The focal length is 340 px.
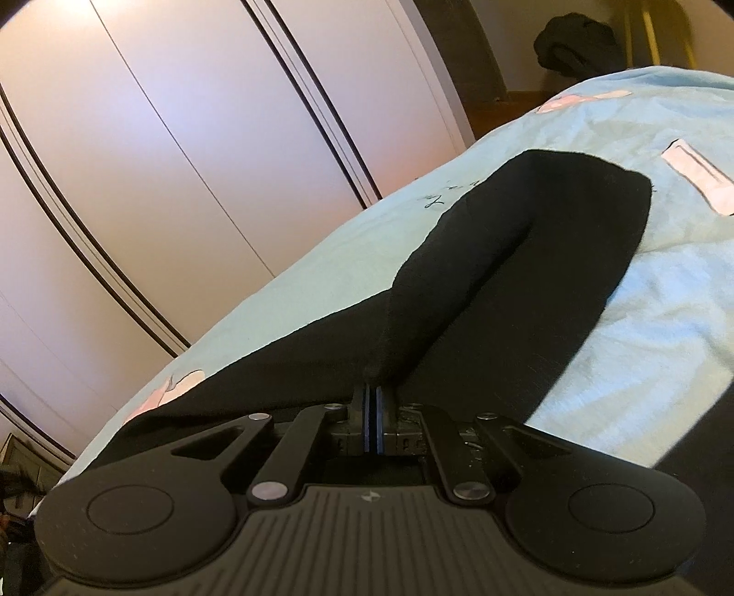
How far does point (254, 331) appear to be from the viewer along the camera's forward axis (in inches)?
10.00

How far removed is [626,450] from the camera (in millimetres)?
85

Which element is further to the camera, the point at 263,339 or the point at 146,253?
the point at 146,253

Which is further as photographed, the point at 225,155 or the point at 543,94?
the point at 543,94

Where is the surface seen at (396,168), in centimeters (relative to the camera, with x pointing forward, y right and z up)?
(104.1, 7.4, 49.0)

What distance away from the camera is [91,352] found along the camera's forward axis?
2.705 ft

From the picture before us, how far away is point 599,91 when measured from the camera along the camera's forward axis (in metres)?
0.260

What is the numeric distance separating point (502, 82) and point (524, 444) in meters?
2.564

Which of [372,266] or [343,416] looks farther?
[372,266]

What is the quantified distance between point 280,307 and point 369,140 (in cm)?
88.0

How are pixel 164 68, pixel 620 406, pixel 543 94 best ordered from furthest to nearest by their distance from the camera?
pixel 543 94 → pixel 164 68 → pixel 620 406

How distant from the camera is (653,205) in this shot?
141 mm

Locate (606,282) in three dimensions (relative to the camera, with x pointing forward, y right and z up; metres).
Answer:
(0.131, 0.108, 0.016)

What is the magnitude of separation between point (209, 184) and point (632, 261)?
93.8 centimetres

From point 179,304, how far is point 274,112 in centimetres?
62.5

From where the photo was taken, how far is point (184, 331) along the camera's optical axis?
0.964 meters

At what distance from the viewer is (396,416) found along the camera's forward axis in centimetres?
10.1

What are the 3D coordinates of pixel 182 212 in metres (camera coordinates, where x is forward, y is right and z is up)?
(0.795, -0.522, 0.289)

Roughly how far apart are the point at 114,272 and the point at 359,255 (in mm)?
901

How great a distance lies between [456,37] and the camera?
1558 mm

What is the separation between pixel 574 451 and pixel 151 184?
98.5cm

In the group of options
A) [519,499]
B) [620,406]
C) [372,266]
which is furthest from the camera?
[372,266]

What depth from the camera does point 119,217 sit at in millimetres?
708
